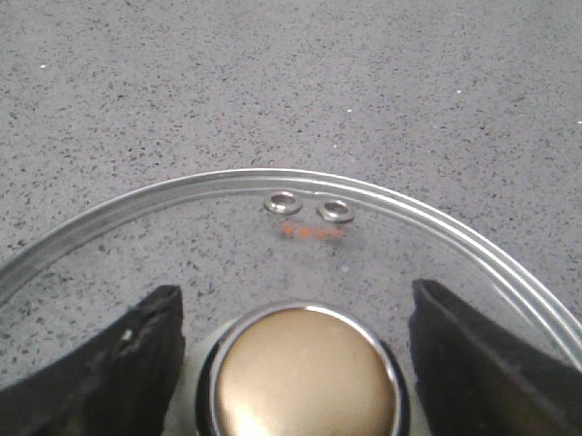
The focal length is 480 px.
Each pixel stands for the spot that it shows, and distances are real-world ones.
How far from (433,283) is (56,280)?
0.150 m

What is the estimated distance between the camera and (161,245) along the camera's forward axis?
0.686 feet

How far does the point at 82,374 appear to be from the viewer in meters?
0.073

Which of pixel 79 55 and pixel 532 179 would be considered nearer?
pixel 532 179

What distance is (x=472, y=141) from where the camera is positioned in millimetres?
280

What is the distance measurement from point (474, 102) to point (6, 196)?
0.270m

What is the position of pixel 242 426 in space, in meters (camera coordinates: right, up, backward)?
(-0.010, -0.044, -0.104)

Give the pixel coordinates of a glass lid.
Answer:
(394, 242)

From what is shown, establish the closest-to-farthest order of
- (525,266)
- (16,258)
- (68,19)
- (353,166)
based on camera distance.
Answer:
1. (16,258)
2. (525,266)
3. (353,166)
4. (68,19)

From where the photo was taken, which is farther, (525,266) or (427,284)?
(525,266)

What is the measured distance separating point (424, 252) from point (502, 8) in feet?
0.975

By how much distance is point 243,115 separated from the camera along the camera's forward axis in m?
0.275

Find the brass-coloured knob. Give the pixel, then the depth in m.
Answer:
(307, 386), 0.110 m

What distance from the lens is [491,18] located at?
392mm

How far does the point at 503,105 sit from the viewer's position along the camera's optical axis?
0.309m

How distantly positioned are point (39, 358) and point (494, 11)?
1.358 feet

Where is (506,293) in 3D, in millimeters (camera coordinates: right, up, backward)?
(95, -33, -213)

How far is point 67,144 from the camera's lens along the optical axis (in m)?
0.242

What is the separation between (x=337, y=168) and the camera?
0.829 feet
